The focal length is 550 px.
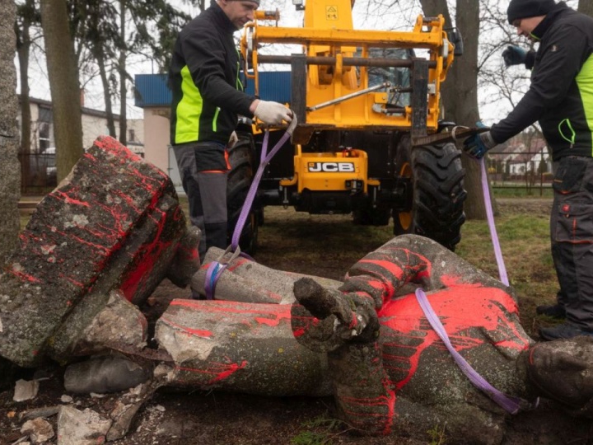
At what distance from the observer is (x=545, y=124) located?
3170 millimetres

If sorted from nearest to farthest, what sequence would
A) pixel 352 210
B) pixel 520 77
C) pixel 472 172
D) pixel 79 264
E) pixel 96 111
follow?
1. pixel 79 264
2. pixel 352 210
3. pixel 472 172
4. pixel 520 77
5. pixel 96 111

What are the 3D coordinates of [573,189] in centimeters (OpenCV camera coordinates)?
(151, -18, 300)

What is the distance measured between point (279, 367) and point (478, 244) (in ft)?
15.6

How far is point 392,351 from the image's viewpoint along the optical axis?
81.7 inches

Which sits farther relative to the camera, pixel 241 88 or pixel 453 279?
pixel 241 88

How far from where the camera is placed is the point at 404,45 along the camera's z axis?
4605 mm

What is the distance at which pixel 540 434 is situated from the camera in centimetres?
211

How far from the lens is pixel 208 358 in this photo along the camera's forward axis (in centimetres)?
205

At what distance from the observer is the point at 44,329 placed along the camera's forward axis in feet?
6.73

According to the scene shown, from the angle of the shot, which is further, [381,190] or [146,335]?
[381,190]

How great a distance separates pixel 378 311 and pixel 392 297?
0.91 feet

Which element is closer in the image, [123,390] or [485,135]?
[123,390]

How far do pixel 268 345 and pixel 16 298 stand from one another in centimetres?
94

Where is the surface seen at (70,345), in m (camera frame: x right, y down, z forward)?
(-0.86, 0.47, 2.11)

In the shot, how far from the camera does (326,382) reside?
2.15 meters

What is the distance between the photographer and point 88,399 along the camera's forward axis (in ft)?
7.07

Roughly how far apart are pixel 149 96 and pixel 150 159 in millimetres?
2291

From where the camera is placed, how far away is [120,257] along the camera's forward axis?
223cm

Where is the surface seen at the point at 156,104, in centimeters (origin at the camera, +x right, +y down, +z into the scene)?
(-506, -429, 2013)

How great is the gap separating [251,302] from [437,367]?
89 centimetres

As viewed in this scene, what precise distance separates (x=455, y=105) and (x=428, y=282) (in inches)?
277

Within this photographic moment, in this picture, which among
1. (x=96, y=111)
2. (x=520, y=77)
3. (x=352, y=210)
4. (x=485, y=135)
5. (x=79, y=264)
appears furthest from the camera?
(x=96, y=111)
